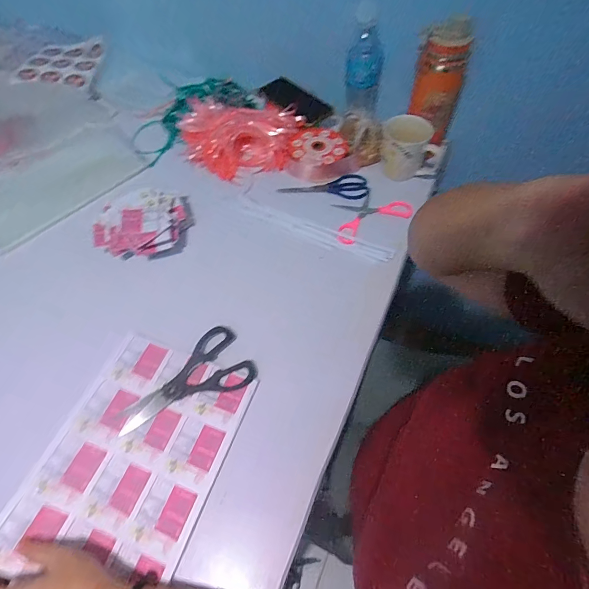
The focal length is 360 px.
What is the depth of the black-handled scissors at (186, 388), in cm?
50.2
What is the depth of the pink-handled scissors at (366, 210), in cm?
65.1
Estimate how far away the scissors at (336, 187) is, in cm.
69.0
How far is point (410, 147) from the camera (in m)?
0.632
